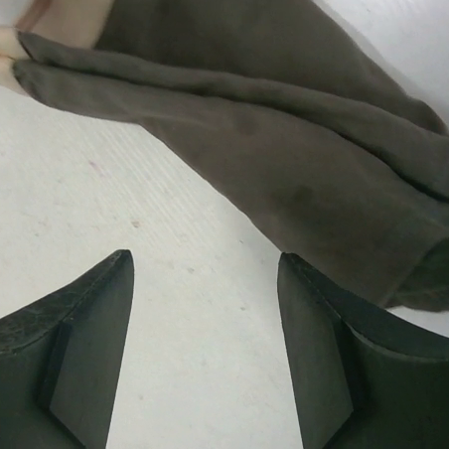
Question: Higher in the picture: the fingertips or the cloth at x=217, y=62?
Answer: the cloth at x=217, y=62

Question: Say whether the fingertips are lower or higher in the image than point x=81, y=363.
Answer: higher

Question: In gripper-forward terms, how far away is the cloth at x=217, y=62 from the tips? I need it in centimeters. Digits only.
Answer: 9.6

